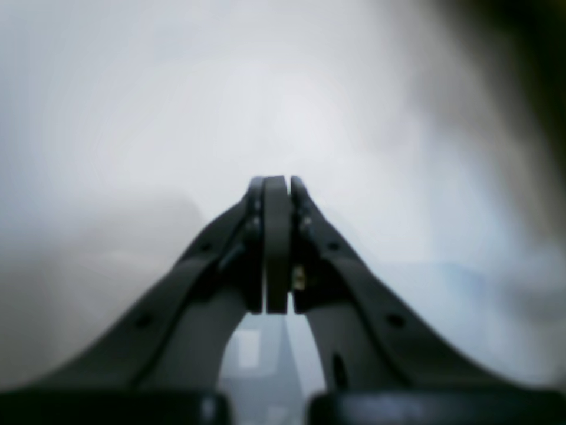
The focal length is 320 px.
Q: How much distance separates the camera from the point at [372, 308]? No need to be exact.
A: 7 cm
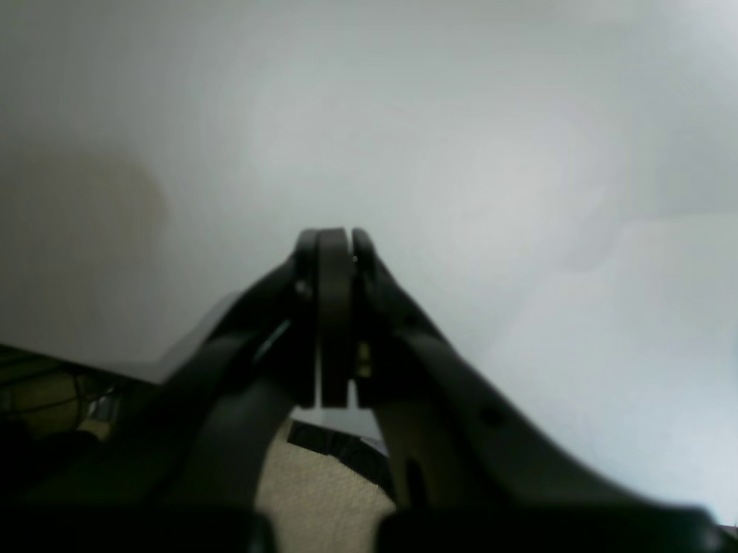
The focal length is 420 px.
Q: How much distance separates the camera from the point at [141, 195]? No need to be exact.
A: 18 cm
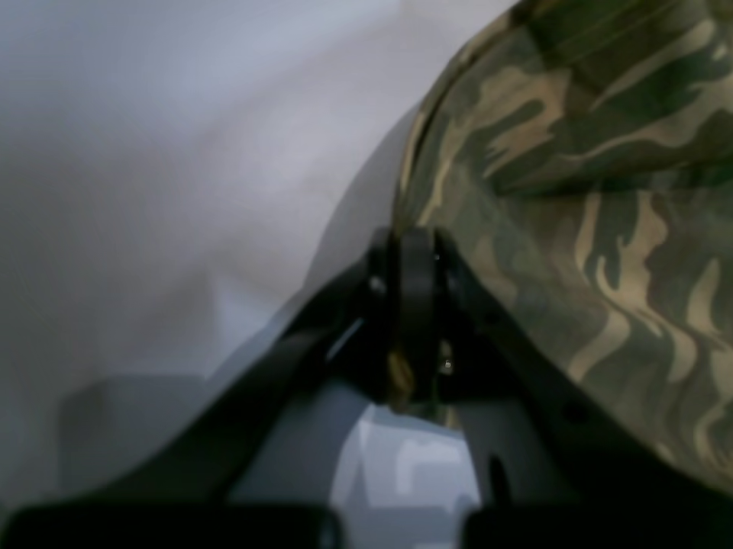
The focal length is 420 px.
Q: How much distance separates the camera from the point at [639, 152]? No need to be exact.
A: 14 cm
